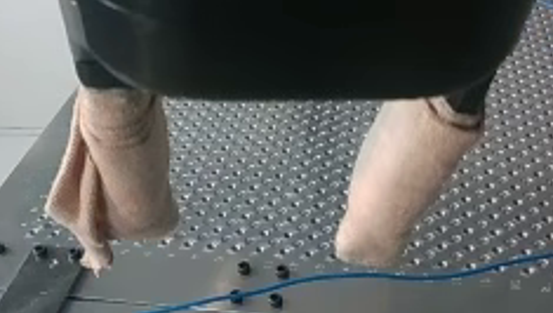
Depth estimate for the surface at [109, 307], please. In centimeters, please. 52.3 cm
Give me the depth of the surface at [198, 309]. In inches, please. 20.3 in
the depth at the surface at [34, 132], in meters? 1.980 m
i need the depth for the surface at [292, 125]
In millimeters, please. 723 mm
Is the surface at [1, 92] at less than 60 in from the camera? no
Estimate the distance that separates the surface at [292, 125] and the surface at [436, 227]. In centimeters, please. 19.7 cm
